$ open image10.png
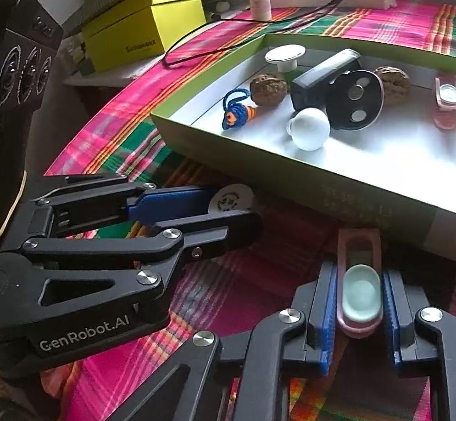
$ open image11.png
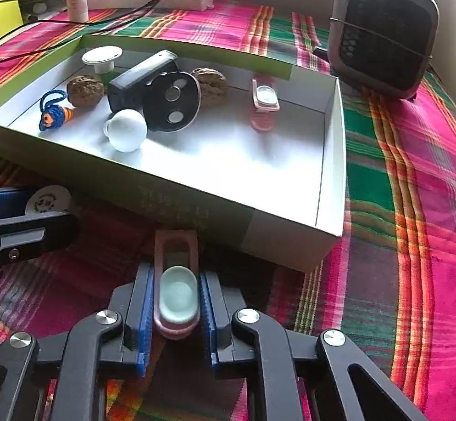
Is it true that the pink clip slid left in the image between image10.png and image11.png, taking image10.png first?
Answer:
yes
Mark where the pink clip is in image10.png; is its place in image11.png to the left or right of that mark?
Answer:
left
